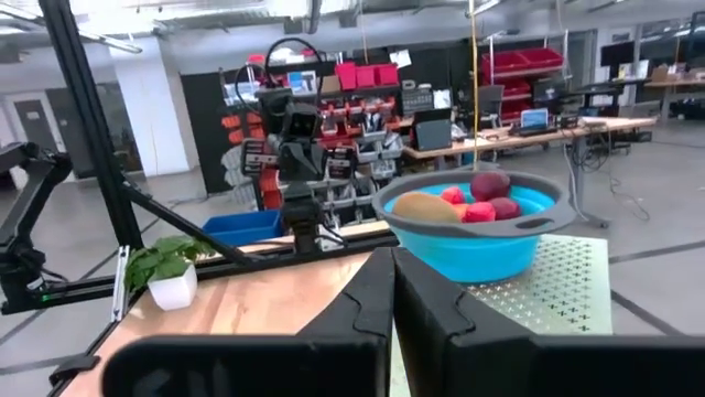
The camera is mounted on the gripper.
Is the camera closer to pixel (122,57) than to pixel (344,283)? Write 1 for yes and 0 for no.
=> 0
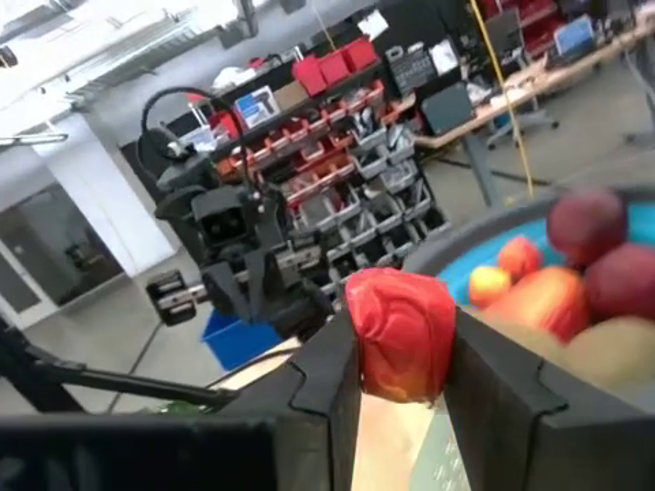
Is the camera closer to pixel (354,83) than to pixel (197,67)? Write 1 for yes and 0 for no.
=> 1
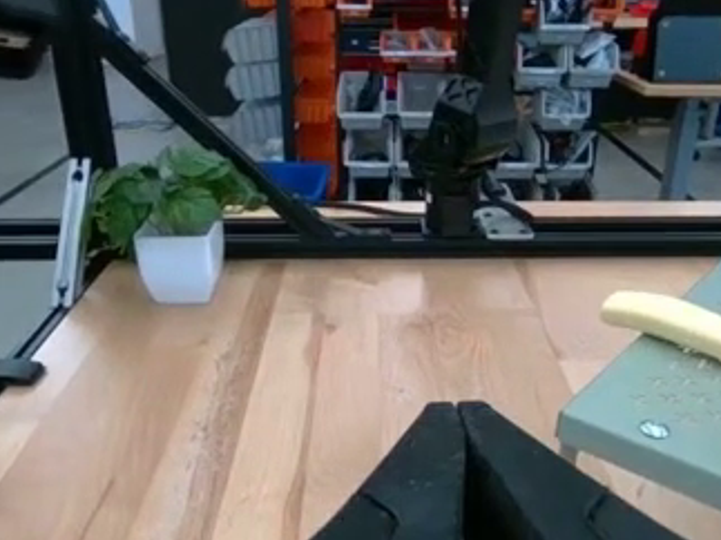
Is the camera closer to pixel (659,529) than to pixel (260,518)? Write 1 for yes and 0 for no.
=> 1
